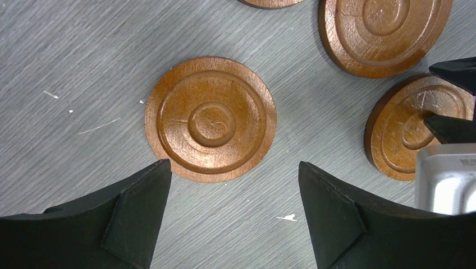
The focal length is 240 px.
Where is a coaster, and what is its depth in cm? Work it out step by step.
Pixel: (210, 109)
Edges: (164, 76), (258, 163)
Apparent size = √((258 − 164)² + (163 − 76)²) = 128 px
Real size ≈ 10.9 cm
Distance from the camera = focal length × real size ÷ apparent size = 240 × 10.9 ÷ 128 = 20.4 cm
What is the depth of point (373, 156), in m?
0.237
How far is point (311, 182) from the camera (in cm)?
12.2
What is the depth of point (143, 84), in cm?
19.5
